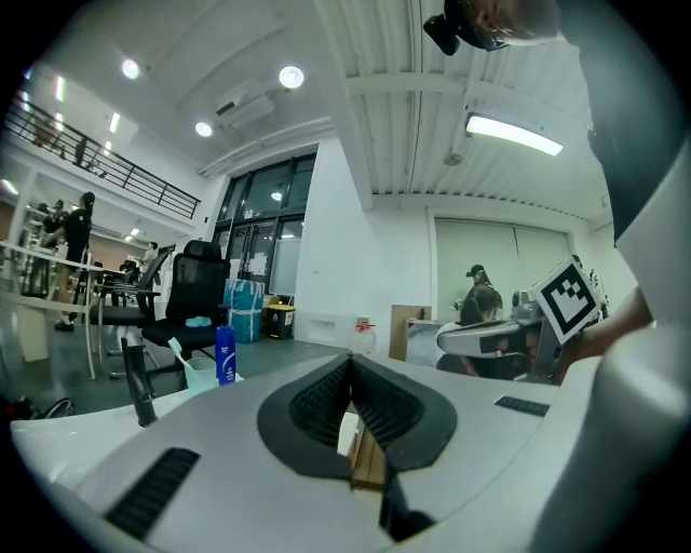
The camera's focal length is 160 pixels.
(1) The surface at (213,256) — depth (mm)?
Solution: 1202
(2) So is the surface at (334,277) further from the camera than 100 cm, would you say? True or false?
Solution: True.
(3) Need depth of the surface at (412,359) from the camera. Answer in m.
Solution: 1.796
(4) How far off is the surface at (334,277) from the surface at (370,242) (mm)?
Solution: 851
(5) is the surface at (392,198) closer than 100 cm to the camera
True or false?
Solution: False.
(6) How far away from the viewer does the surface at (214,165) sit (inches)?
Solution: 148.9
